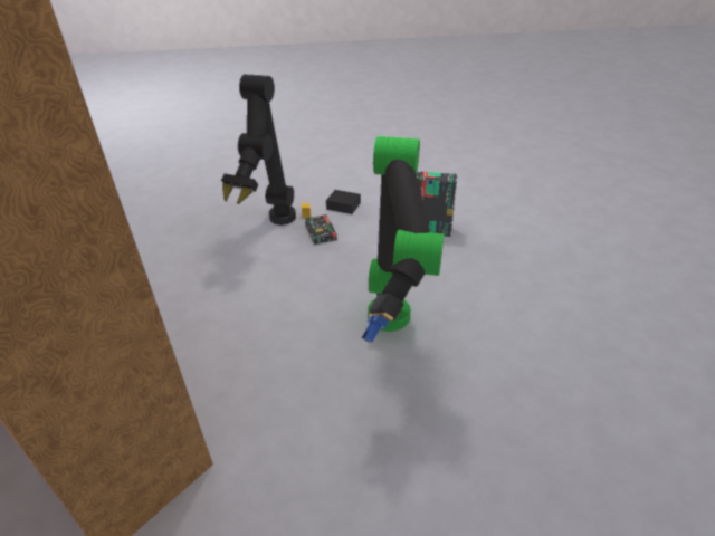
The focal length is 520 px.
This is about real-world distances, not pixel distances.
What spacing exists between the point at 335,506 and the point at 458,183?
1442 mm

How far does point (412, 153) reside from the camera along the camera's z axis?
125.4cm

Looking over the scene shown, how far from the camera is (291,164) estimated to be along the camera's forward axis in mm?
2331

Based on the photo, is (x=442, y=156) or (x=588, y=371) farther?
(x=442, y=156)

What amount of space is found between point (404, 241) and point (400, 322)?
0.374m

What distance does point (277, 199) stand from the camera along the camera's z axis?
1.884 meters

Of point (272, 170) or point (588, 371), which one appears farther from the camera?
point (272, 170)

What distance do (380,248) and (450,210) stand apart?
1.633 feet

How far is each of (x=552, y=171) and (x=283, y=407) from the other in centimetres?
157.3

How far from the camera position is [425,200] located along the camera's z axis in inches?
70.30

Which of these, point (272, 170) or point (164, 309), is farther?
point (272, 170)

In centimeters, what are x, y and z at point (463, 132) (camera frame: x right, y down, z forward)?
(51.9, -66.8, 256.1)

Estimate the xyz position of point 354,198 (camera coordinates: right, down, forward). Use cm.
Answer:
(-1.1, -26.8, 200.1)

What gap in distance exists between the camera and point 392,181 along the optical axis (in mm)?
1253

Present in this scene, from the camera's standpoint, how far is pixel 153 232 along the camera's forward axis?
192.4 centimetres

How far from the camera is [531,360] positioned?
4.576 ft

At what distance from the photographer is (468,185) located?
2.142 meters
